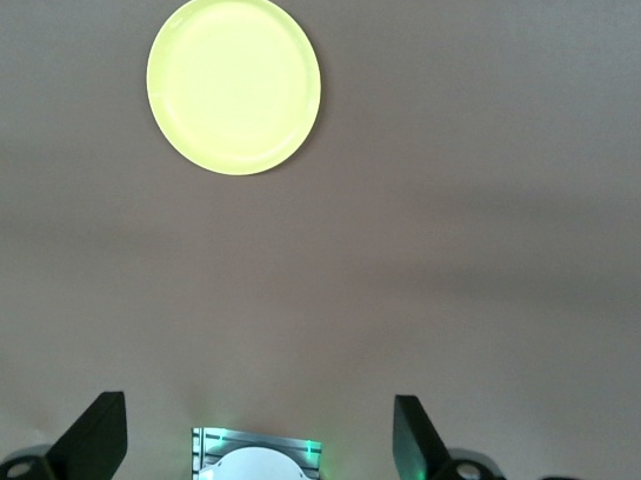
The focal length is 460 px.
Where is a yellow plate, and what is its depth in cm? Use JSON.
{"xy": [233, 77], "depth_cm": 48.6}
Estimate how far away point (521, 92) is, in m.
0.48
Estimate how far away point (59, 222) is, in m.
0.57
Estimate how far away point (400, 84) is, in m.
0.48
